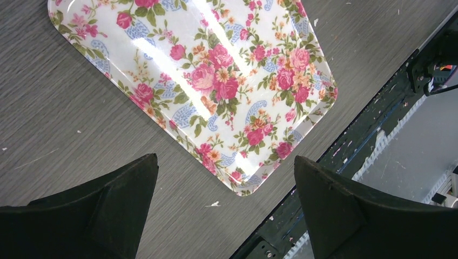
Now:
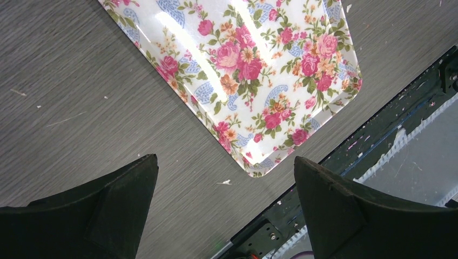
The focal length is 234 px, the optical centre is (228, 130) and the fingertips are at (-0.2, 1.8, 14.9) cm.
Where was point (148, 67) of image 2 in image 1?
[122, 97]
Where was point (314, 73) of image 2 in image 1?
[291, 86]
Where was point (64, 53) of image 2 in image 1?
[30, 90]
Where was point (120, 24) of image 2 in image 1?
[88, 56]
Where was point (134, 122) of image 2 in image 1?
[112, 154]
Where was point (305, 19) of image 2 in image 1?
[275, 35]
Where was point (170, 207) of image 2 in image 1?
[158, 237]
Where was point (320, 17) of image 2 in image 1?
[289, 33]
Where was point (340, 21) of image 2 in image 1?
[309, 35]
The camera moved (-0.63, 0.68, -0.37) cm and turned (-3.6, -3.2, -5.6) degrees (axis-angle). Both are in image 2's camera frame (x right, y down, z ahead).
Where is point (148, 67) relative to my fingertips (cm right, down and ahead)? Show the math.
In image 1: (122, 97)
Lens distortion: small
With the camera's turn undone = (122, 97) rotated by (3.6, 3.2, 5.6) degrees = (141, 73)
Disparity in x = 141 - 148 = -7 px, too small to triangulate
Depth ≈ 23.2 cm
Right of the camera = (x - centre x) * depth / focal length = (148 - 228) * 23.2 / 234 = -7.9 cm
Down from the camera = (y - centre y) * depth / focal length = (67 - 130) * 23.2 / 234 = -6.2 cm
Offset = (right, down, depth) - fingertips = (-7.9, -6.2, 23.2) - (-0.2, 1.8, 14.9) = (-7.7, -8.0, 8.3) cm
Between the fingers? no
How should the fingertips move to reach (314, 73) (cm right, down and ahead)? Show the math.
In image 1: (291, 86)
Lens distortion: small
With the camera's turn undone = (291, 86) rotated by (3.6, 3.2, 5.6) degrees = (311, 77)
Disparity in y = 77 - 73 = 4 px, too small to triangulate
Depth ≈ 31.1 cm
Right of the camera = (x - centre x) * depth / focal length = (314 - 228) * 31.1 / 234 = 11.4 cm
Down from the camera = (y - centre y) * depth / focal length = (73 - 130) * 31.1 / 234 = -7.6 cm
Offset = (right, down, depth) - fingertips = (11.4, -7.6, 31.1) - (-0.2, 1.8, 14.9) = (11.6, -9.4, 16.2) cm
Between the fingers? no
